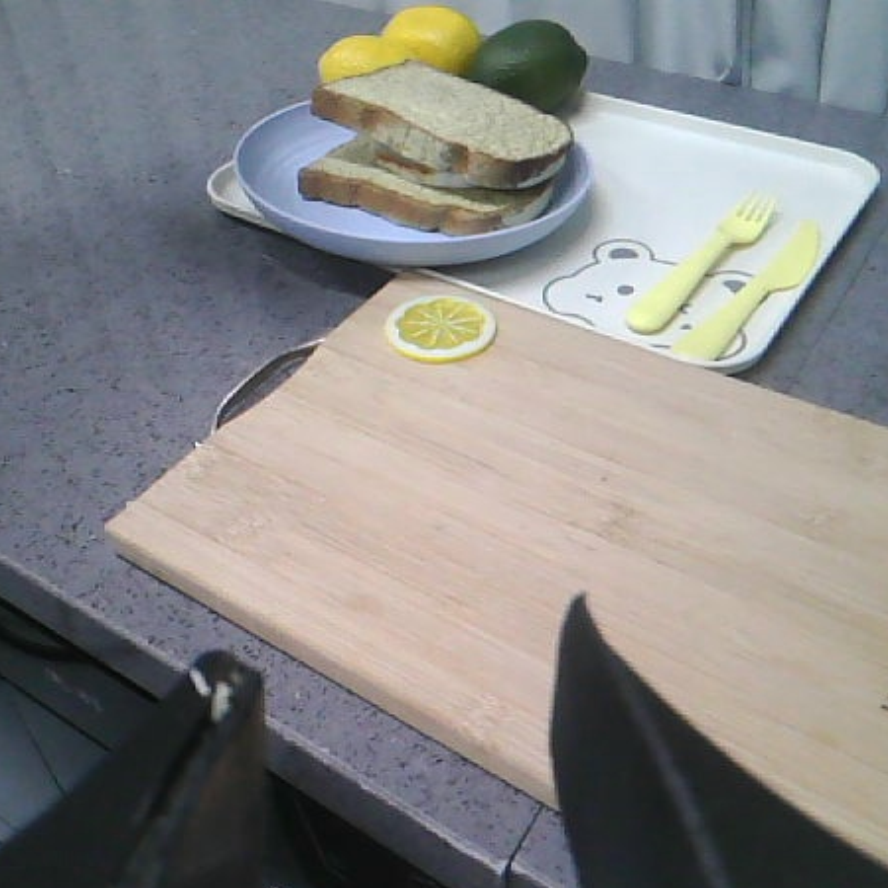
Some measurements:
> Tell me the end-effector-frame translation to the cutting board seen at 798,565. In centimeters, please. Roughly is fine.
16 cm to the right; 11 cm down; 25 cm forward
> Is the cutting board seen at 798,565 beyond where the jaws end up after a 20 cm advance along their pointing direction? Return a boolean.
true
